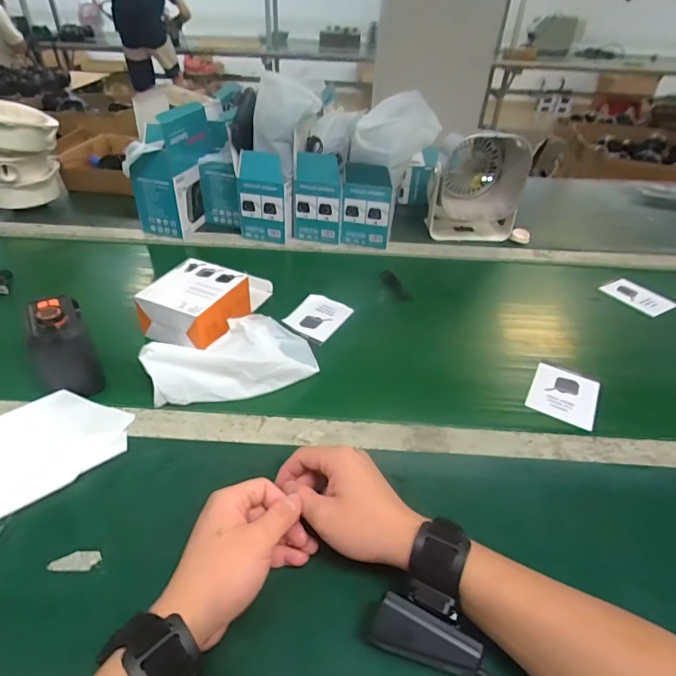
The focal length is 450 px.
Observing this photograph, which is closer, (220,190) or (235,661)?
(235,661)

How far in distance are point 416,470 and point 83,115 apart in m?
2.173

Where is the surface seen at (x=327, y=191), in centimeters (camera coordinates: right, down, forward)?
(-1.8, -25.5, 77.7)

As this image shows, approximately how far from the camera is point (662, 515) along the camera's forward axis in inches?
15.73

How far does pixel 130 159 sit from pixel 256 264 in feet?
0.900

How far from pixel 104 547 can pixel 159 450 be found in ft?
0.324

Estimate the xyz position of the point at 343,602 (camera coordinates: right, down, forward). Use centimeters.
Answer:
(0.4, 19.6, 33.0)

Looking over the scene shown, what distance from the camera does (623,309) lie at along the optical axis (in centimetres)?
79.0

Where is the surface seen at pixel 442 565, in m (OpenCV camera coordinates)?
(0.070, 0.153, 0.302)

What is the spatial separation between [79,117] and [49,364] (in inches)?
75.10

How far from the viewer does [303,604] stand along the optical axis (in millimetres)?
329

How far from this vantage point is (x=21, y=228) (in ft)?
2.721

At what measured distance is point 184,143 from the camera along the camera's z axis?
0.774 meters

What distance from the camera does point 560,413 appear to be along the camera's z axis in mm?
523

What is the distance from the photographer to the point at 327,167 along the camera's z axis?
75.7cm

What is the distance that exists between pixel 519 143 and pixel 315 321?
1.665 ft

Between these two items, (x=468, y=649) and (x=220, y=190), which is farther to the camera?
(x=220, y=190)

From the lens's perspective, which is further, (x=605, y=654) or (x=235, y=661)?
(x=235, y=661)

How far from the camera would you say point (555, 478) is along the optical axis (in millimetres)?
420

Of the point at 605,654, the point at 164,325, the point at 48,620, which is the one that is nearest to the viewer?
the point at 605,654

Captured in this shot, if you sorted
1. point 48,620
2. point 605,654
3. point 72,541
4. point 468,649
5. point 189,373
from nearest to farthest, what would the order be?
point 605,654 < point 468,649 < point 48,620 < point 72,541 < point 189,373

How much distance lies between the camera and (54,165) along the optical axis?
2.961 feet

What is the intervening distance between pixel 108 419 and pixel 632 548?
1.634 feet
